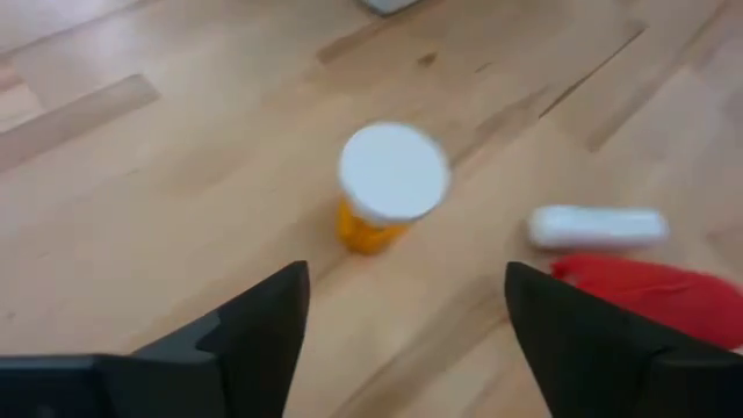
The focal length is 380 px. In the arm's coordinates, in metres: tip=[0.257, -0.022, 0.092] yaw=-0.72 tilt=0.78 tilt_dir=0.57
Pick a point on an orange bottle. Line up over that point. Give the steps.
Orange bottle: at (389, 191)
Where the gripper would land: (343, 320)
Gap right in the image ≈ 0.003 m
Gap up in the image ≈ 0.041 m
Image right, in the arm's axes = (cos(yaw), sin(yaw)) = (cos(-0.72), sin(-0.72)) = (0.752, -0.659)
Image up, in the arm's axes = (-sin(yaw), cos(yaw)) = (0.659, 0.752)
Move = gap right × image right + gap up × image up = 0.003 × (0.752, -0.659) + 0.041 × (0.659, 0.752) = (0.029, 0.029) m
Goal = tip + move = (0.257, -0.022) + (0.029, 0.029) = (0.286, 0.007) m
Distance to move = √(0.029² + 0.029²) = 0.041 m
Already lined up (within 0.02 m)? 0.041 ≥ 0.02, so no
